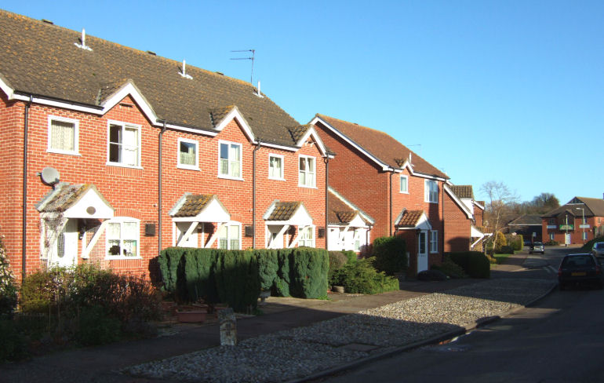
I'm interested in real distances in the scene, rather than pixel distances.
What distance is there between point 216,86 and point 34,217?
1190 centimetres

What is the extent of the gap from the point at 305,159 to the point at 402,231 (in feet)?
27.5

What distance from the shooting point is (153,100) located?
20.3 metres

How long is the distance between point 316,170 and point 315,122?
24.2 ft

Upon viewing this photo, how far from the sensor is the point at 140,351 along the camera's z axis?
11070 millimetres

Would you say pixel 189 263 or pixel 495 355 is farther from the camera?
pixel 189 263

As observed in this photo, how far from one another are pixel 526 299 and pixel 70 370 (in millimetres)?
17147

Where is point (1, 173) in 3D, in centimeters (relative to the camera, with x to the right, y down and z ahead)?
(-829, -49, 1578)

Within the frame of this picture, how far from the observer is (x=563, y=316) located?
54.9 feet

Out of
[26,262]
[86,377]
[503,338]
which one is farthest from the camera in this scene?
[26,262]

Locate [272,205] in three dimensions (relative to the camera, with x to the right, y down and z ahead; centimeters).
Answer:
(-123, 58, 2392)

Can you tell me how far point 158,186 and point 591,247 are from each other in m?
59.4

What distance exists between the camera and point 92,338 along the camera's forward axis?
11.5 metres

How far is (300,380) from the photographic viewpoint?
30.1 feet

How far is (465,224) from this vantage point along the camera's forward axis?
4428cm

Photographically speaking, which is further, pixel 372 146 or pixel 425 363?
pixel 372 146

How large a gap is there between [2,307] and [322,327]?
808cm

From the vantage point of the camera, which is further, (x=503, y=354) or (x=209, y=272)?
(x=209, y=272)

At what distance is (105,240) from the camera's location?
1745 centimetres

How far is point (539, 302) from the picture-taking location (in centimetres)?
2125

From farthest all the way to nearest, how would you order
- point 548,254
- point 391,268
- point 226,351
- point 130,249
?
point 548,254 > point 391,268 > point 130,249 > point 226,351

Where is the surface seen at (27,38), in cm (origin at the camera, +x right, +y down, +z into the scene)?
(-894, -496, 1856)

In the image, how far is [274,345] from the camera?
11.7m
